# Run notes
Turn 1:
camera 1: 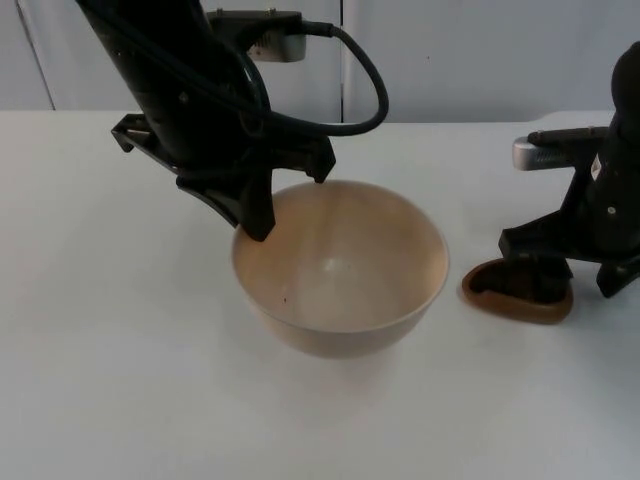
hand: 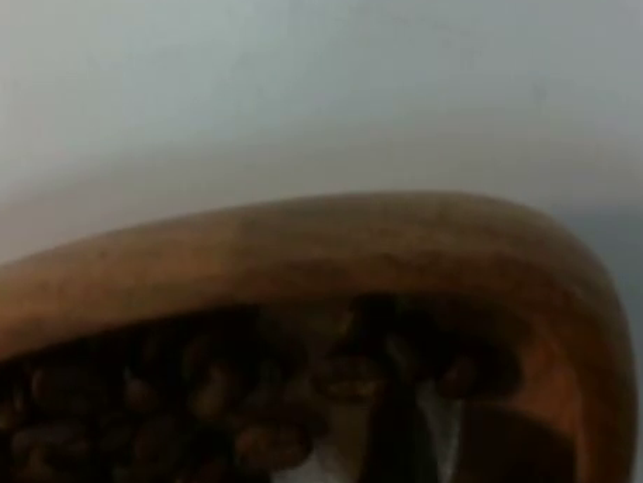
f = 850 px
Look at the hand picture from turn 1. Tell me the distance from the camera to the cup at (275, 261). about 9.5cm
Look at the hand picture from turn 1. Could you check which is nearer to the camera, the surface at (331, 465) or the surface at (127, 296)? the surface at (127, 296)
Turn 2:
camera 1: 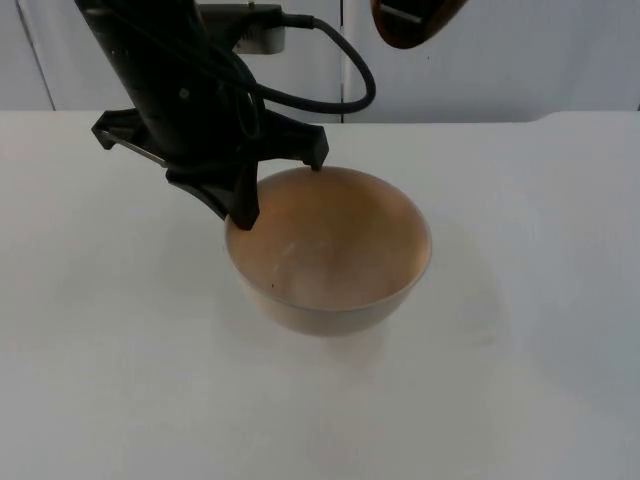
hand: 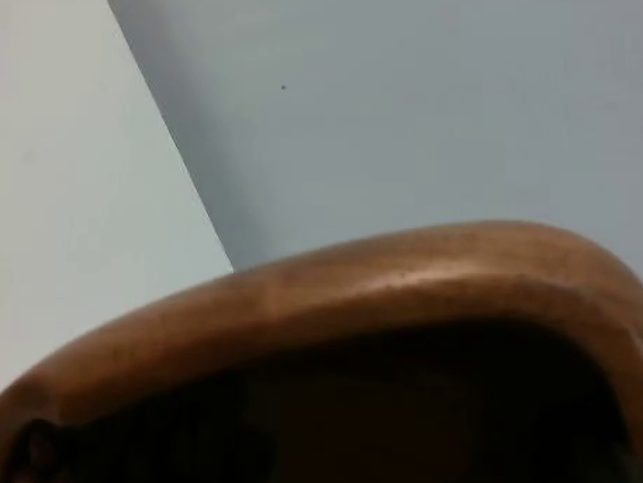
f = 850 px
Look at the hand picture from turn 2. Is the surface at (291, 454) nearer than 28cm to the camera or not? yes
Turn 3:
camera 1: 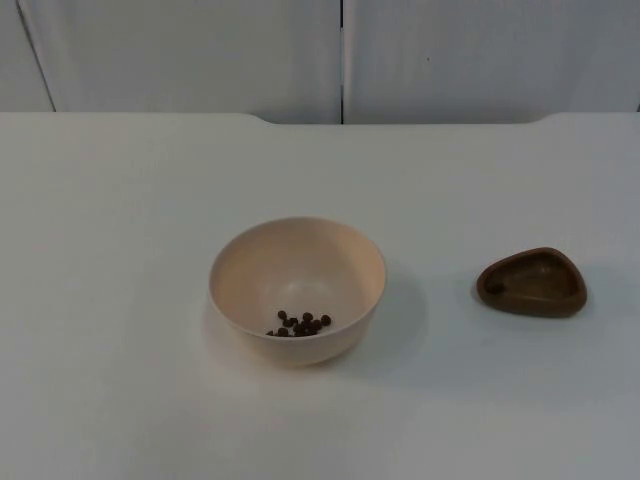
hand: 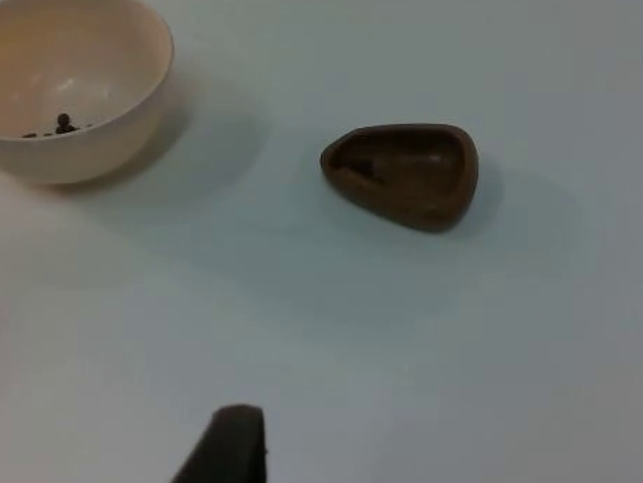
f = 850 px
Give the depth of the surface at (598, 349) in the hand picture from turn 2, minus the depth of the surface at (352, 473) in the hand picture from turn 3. -30.6cm
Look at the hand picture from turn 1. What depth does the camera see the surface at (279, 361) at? about 11.6cm
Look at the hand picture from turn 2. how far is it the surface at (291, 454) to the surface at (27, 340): about 36.0cm
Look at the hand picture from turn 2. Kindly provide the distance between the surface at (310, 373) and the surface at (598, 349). about 4.0cm
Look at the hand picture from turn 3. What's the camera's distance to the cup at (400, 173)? about 52.4cm
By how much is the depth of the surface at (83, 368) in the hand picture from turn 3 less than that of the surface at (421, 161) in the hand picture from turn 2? 8.4cm
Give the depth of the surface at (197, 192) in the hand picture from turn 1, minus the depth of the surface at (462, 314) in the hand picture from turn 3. -35.1cm
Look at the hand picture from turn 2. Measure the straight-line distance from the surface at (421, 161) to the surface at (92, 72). about 20.7cm
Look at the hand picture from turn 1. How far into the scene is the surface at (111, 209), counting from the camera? about 11.4cm
